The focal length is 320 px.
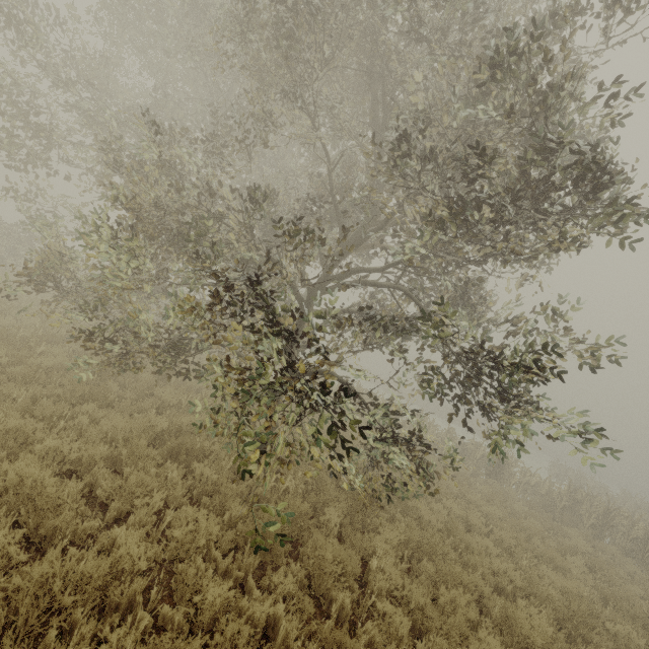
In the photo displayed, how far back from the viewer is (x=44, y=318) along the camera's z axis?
11203 millimetres

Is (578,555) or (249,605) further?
(578,555)

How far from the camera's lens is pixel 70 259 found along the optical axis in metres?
7.83

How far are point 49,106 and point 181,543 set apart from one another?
42.5 ft

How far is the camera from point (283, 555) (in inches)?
198

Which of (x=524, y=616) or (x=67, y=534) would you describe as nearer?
(x=67, y=534)

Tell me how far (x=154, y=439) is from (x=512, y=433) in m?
6.85

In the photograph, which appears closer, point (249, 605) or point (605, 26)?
point (249, 605)

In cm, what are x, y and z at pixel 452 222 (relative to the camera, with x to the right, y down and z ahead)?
(176, -140, 446)

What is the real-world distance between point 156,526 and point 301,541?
2.44m

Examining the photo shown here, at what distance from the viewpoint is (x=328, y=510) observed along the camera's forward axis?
6.96m

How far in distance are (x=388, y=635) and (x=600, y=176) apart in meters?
6.34

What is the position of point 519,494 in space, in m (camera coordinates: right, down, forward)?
(9.70, 8.44, 16.12)

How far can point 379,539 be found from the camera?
237 inches

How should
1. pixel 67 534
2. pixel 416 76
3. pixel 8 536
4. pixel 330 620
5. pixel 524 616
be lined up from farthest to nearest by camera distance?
1. pixel 524 616
2. pixel 416 76
3. pixel 330 620
4. pixel 67 534
5. pixel 8 536

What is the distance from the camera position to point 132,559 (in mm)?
3621

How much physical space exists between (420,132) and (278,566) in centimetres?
664

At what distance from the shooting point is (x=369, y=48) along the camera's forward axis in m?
7.05

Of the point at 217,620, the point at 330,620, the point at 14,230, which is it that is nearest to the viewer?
the point at 217,620

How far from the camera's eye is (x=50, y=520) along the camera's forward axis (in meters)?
4.02

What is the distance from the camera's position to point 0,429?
474cm

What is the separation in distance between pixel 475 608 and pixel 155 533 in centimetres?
530
